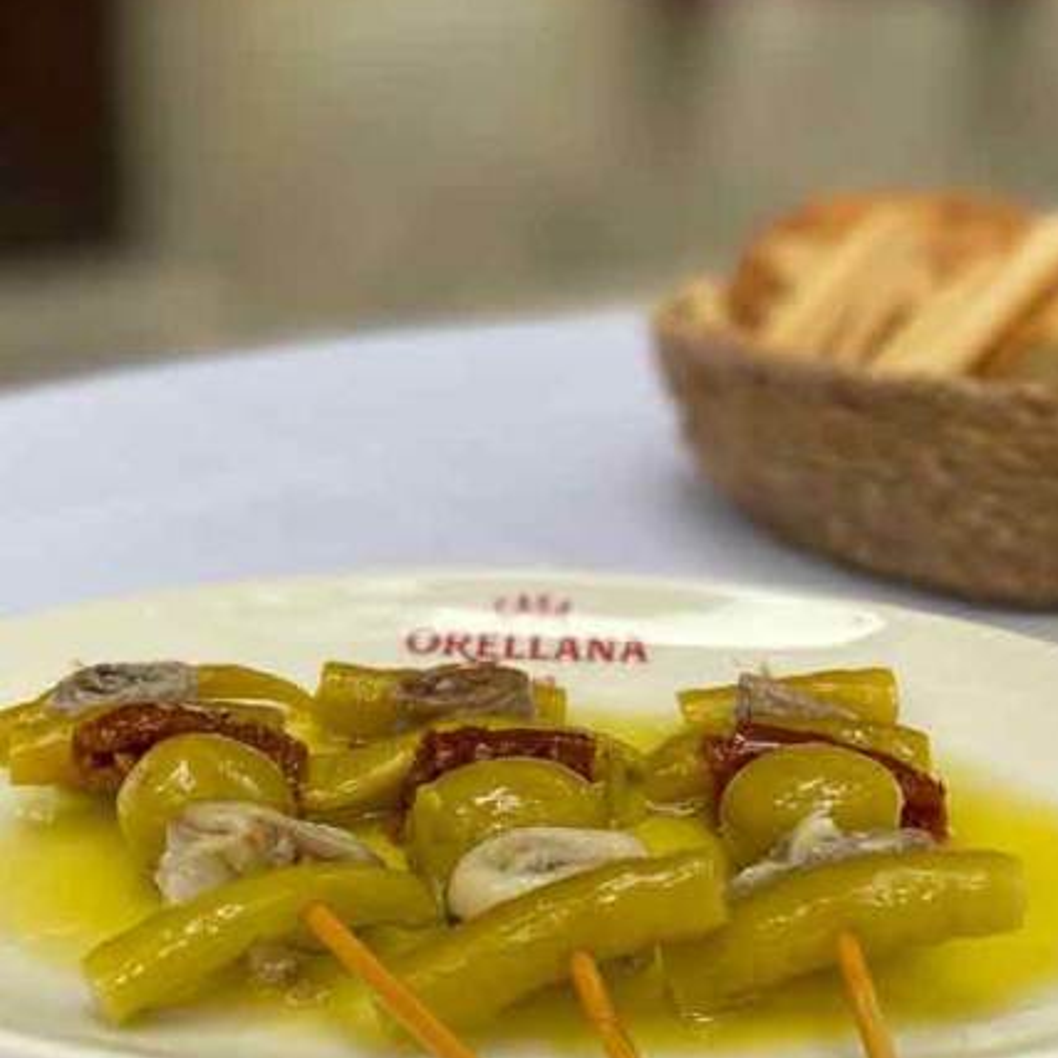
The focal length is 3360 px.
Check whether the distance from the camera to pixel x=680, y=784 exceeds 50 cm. Yes
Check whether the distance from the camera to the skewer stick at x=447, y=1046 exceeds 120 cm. No
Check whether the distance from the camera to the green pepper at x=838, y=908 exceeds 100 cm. No
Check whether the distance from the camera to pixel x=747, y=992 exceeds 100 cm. No
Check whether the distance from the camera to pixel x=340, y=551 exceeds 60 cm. Yes
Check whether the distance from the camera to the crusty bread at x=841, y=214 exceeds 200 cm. No
